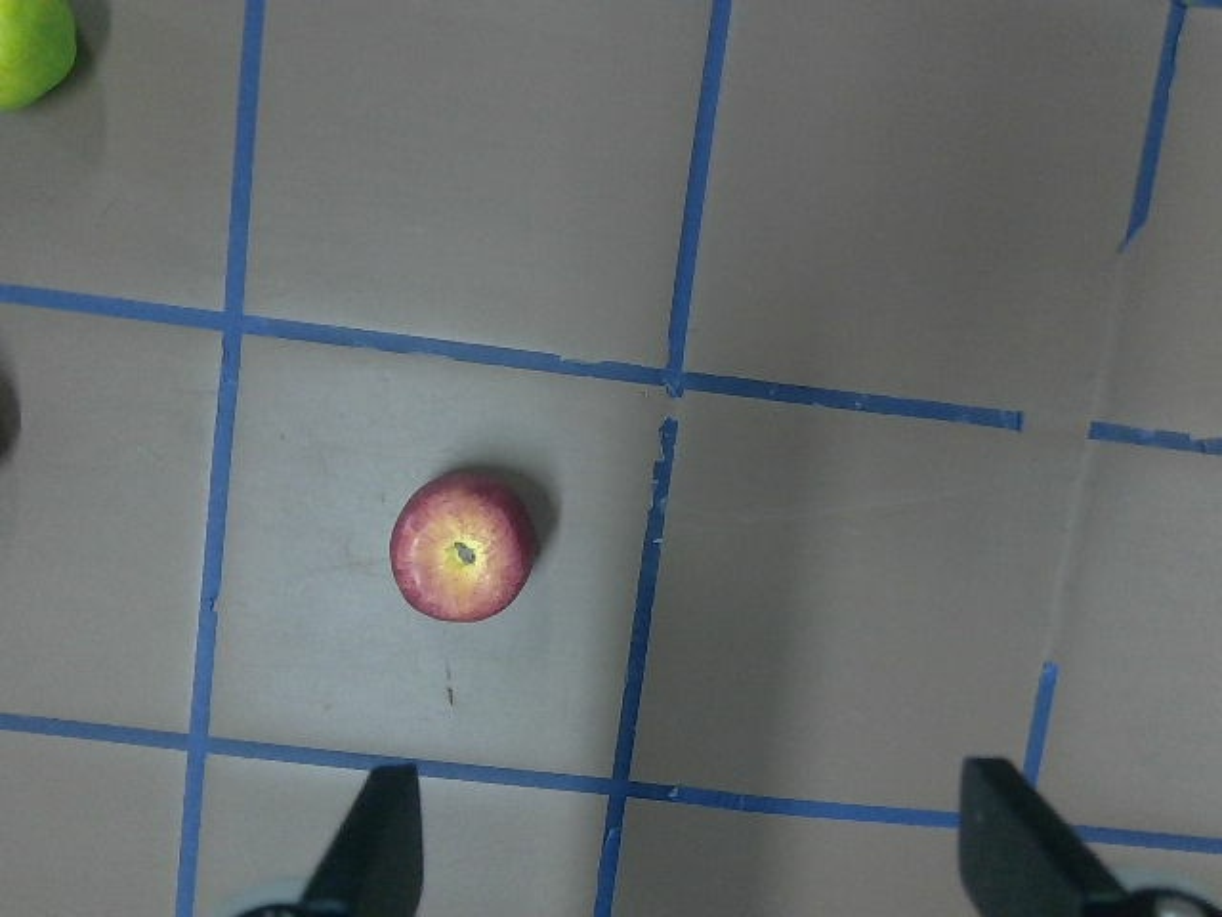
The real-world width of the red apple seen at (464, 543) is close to 2.8 inches.
